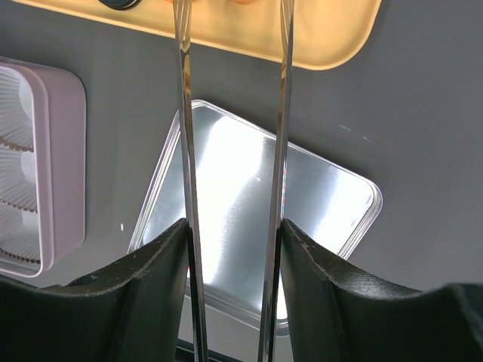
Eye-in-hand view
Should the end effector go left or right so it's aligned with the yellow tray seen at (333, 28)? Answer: Right
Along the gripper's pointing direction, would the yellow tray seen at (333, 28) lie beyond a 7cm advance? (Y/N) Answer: Y
